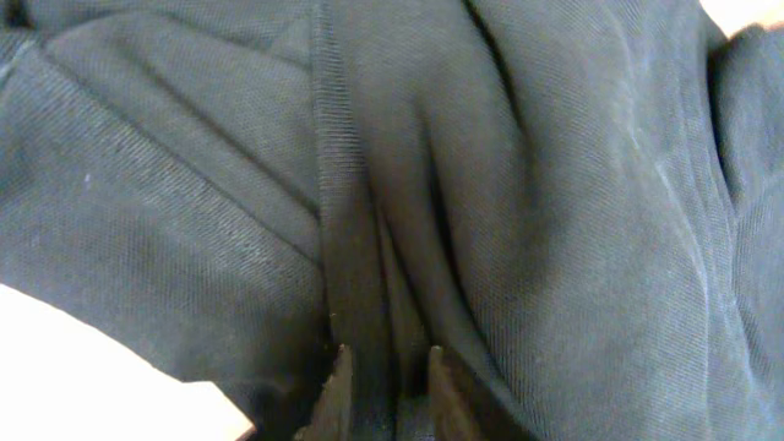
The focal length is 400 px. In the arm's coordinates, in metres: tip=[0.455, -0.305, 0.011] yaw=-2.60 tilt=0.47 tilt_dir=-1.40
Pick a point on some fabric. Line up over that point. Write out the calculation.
Fabric: pixel (472, 173)
Spot straight below the gripper: (382, 354)
Gap right in the image ≈ 0.021 m
Gap up in the image ≈ 0.047 m
Image right, in the arm's axes = (cos(yaw), sin(yaw)) = (cos(-2.60), sin(-2.60)) = (-0.857, -0.516)
Image up, in the arm's axes = (-sin(yaw), cos(yaw)) = (0.516, -0.857)
Move = gap right × image right + gap up × image up = 0.021 × (-0.857, -0.516) + 0.047 × (0.516, -0.857) = (0.006, -0.051) m
New position = tip + move = (0.455, -0.305) + (0.006, -0.051) = (0.461, -0.356) m
Distance to move = √(0.006² + (-0.051)²) = 0.051 m
Lined up before the move (within 0.02 m)? 0.051 ≥ 0.02, so no
